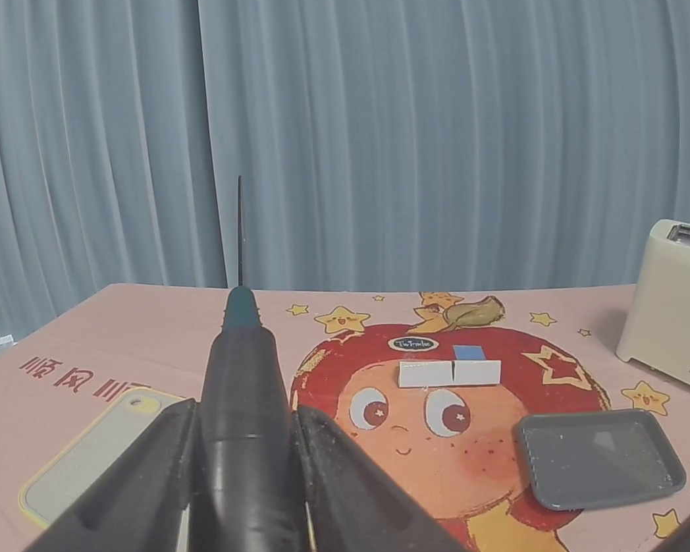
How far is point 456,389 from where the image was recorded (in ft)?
1.284

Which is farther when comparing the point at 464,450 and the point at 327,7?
the point at 327,7

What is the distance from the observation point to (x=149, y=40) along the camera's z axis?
855 millimetres

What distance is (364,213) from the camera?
3.539ft

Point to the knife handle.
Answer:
[245,464]

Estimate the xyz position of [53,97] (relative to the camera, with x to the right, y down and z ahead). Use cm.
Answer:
(-116.2, -72.8, 94.5)

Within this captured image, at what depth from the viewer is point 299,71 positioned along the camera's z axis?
935 millimetres

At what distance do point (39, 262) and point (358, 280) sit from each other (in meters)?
1.529

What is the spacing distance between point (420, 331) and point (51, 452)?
48.5cm

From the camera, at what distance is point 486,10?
2.673 feet

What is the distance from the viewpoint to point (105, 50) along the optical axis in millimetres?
868

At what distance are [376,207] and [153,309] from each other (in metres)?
0.729

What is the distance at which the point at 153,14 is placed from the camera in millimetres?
815

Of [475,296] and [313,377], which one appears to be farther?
[475,296]

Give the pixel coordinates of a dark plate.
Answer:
(598, 459)

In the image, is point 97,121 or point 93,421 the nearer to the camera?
point 93,421

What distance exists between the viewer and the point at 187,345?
463 millimetres

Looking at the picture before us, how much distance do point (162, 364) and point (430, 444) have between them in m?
0.341

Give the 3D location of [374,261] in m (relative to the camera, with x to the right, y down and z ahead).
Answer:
(0.098, -0.045, 1.138)
